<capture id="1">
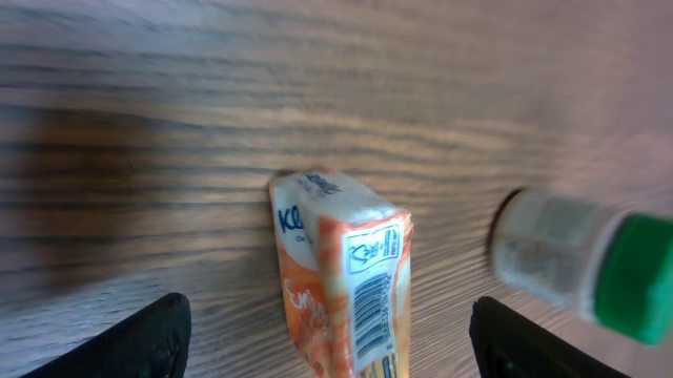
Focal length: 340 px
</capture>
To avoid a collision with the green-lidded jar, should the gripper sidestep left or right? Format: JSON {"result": "left"}
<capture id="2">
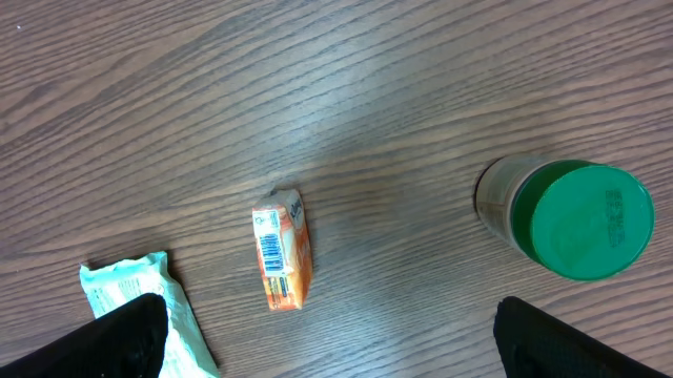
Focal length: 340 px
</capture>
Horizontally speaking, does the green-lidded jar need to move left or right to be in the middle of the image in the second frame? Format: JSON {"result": "left"}
